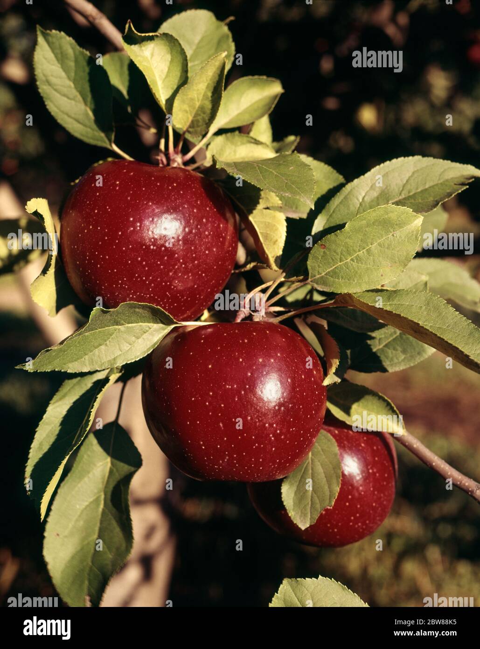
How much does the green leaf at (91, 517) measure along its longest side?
Around 3.5 in.
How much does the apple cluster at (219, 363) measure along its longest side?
Around 7.4 in.
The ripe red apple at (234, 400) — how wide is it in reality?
Around 3.0 in.
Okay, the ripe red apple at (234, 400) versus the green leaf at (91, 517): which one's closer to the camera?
The ripe red apple.
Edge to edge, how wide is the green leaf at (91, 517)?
Around 1.5 in.
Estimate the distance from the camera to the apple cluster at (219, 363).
Around 14.2 in.
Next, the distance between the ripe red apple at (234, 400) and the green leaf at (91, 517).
Around 4.2 in.
